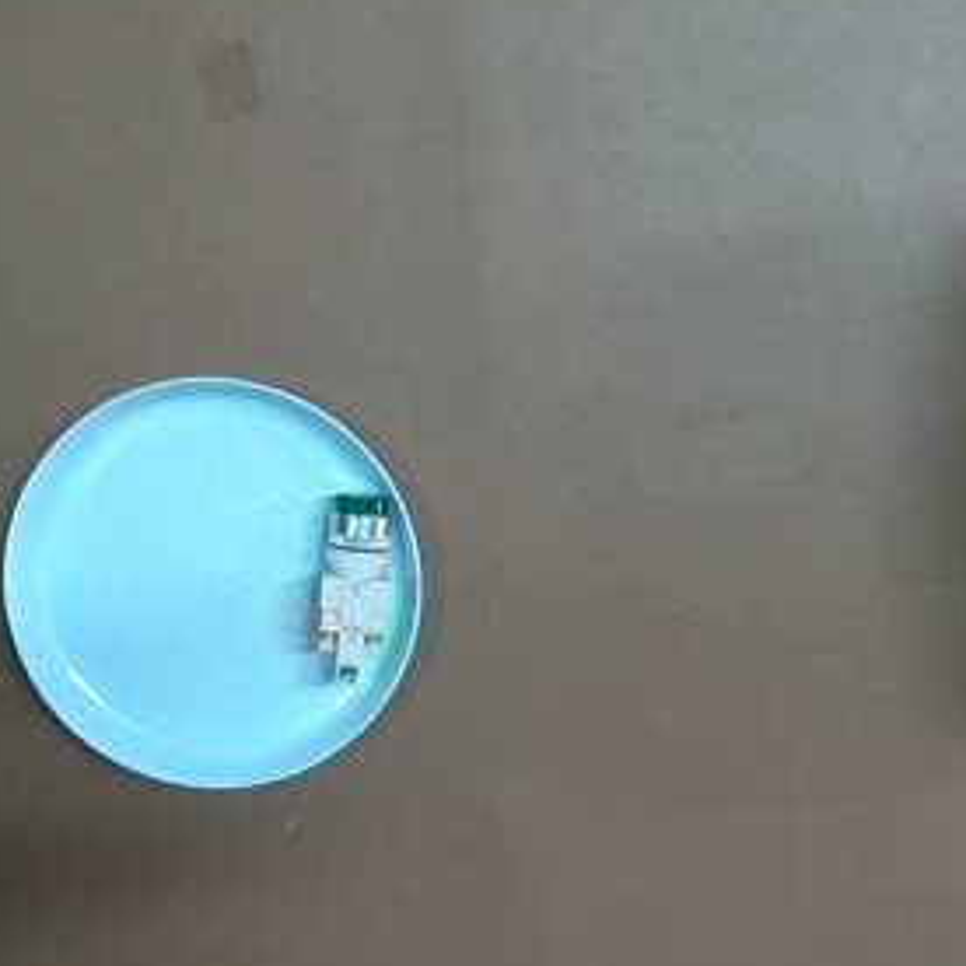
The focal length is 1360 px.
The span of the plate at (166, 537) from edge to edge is 7.3 inches.
